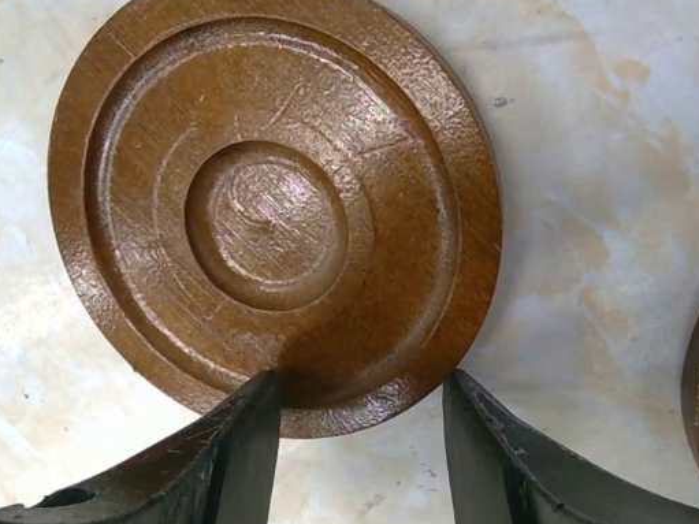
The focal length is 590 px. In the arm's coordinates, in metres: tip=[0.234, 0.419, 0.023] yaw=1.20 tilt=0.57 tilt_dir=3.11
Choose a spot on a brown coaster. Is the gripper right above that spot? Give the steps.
Brown coaster: pixel (277, 207)
Where the gripper would land: (360, 381)
Offset right in the image ≈ -0.020 m
Offset up in the image ≈ 0.043 m
Image right, in the arm's axes = (cos(yaw), sin(yaw)) = (cos(1.20), sin(1.20)) = (0.362, 0.932)
Image up, in the arm's axes = (-sin(yaw), cos(yaw)) = (-0.932, 0.362)
Move = offset right · image right + offset up · image up = -0.020 · (0.362, 0.932) + 0.043 · (-0.932, 0.362) = (-0.047, -0.003) m
Target = tip + move = (0.234, 0.419) + (-0.047, -0.003) = (0.187, 0.416) m
Distance to move = √((-0.047)² + (-0.003)²) = 0.047 m
Lined up (within 0.02 m)? 0.047 ≥ 0.02, so no
